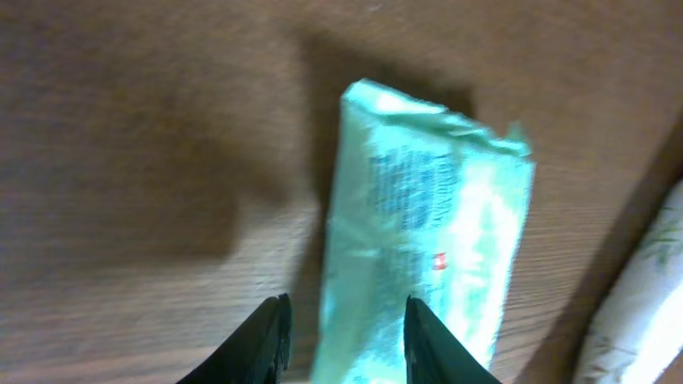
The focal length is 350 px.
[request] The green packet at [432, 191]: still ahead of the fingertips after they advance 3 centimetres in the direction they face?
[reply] No
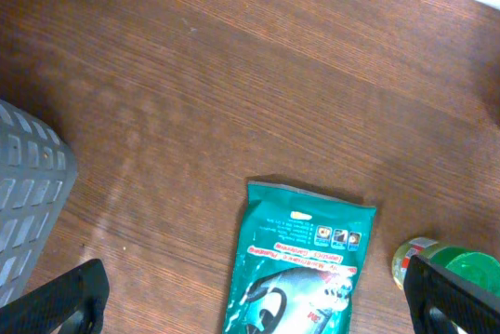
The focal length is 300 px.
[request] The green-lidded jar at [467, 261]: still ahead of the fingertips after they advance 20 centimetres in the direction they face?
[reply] No
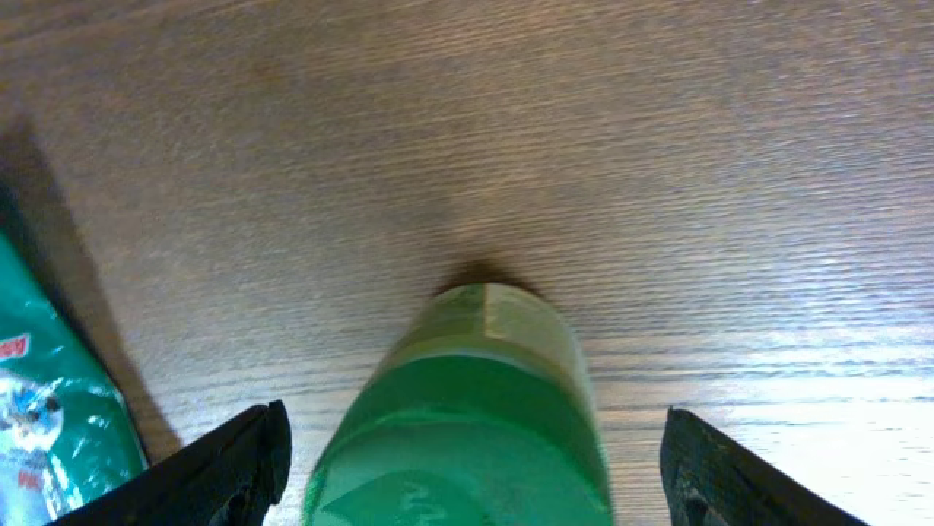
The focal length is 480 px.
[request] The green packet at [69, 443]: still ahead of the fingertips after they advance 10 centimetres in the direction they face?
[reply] No
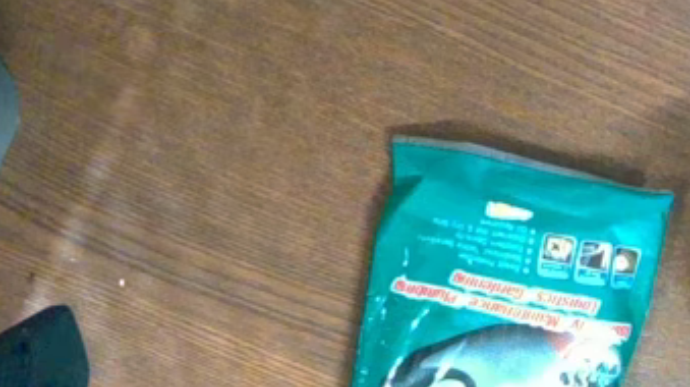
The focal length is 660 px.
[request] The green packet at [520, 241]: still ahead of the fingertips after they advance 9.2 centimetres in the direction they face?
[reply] Yes
